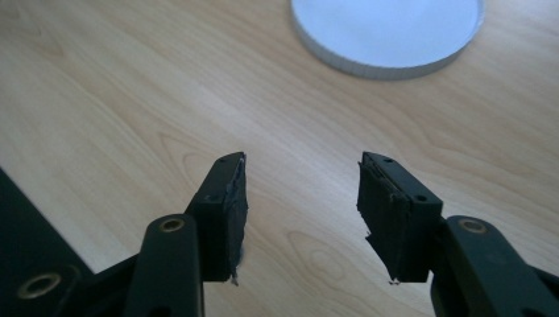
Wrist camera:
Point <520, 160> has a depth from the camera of 0.209m.
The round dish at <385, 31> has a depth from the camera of 0.244m.
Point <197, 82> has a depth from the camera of 0.250m.
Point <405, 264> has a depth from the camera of 0.073m.
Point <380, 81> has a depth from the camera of 0.240m.
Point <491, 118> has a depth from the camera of 0.223m.
